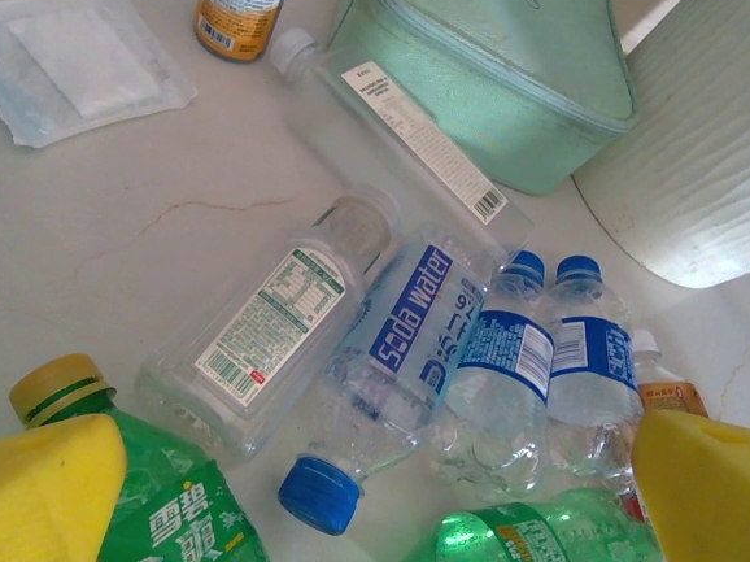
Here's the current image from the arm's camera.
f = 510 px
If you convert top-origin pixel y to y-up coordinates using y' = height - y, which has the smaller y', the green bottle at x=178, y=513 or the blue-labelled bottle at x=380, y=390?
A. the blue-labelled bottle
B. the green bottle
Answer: B.
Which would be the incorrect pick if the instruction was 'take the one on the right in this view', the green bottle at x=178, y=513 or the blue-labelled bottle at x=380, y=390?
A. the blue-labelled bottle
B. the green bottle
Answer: B.
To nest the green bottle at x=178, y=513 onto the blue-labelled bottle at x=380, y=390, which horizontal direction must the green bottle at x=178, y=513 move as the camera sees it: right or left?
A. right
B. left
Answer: A.
